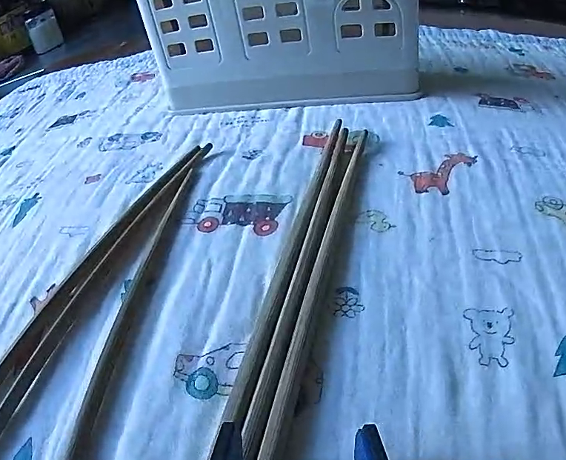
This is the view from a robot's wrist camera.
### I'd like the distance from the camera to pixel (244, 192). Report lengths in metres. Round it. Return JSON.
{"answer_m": 0.24}

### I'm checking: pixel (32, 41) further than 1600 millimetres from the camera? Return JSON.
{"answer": false}

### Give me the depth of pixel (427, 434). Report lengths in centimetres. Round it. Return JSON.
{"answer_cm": 13}

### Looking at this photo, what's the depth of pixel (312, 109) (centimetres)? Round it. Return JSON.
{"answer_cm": 31}

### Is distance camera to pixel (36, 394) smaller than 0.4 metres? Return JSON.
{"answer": true}

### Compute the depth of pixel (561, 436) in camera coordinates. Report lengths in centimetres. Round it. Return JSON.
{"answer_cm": 12}

